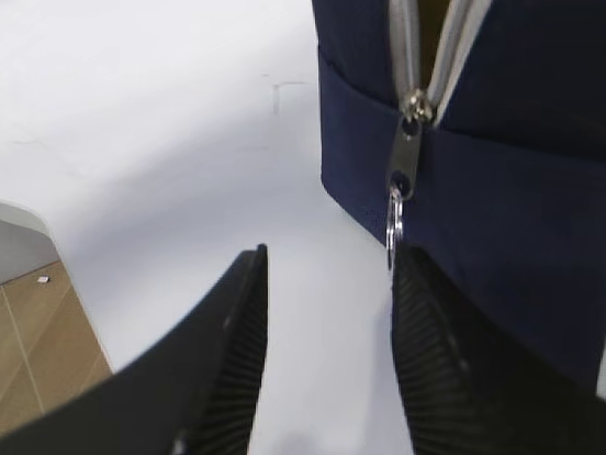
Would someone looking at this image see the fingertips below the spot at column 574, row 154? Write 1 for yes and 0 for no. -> 1
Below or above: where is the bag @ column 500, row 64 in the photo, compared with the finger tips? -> above
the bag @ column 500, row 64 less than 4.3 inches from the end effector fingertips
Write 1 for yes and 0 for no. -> 1
